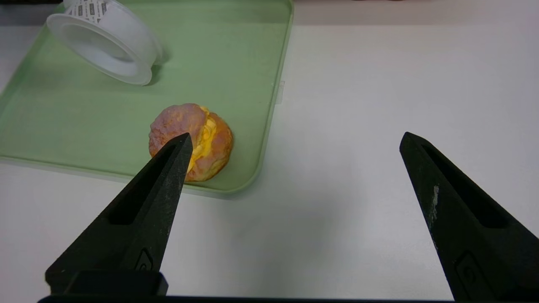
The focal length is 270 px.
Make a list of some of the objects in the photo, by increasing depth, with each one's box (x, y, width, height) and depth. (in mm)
1. bread bun: [149, 104, 84, 78]; 250 mm
2. white plastic cup: [47, 0, 117, 85]; 274 mm
3. green tray: [0, 0, 293, 194]; 333 mm

